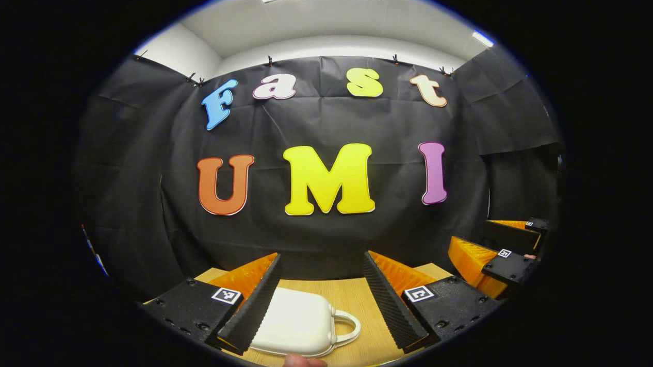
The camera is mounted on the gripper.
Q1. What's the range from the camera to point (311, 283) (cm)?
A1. That's 56.1 cm.

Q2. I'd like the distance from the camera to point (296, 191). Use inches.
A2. I'd estimate 23.1 in.

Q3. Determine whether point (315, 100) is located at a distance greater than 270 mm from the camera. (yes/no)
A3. yes

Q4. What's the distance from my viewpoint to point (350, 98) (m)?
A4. Depth: 0.626 m.

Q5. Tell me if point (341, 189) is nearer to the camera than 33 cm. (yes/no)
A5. no

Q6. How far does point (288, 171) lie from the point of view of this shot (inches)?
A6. 23.4 in, roughly.

